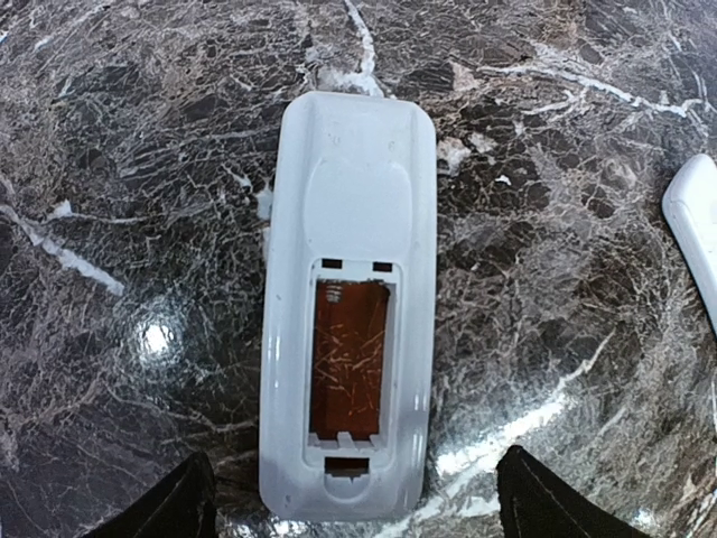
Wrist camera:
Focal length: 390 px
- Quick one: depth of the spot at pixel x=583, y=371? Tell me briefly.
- The spot at pixel x=583, y=371 is at a depth of 12.8 cm.
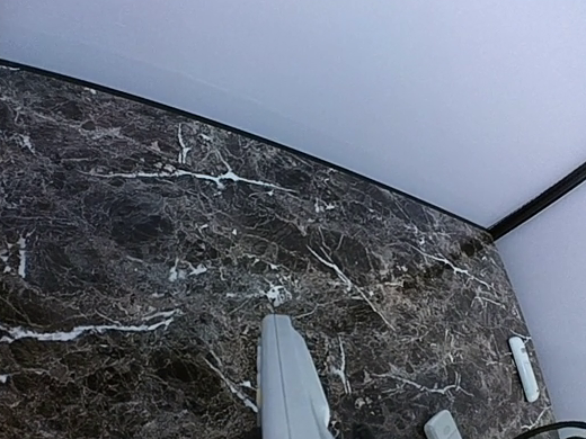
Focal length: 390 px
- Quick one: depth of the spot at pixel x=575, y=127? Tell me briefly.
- The spot at pixel x=575, y=127 is at a depth of 67.4 cm.
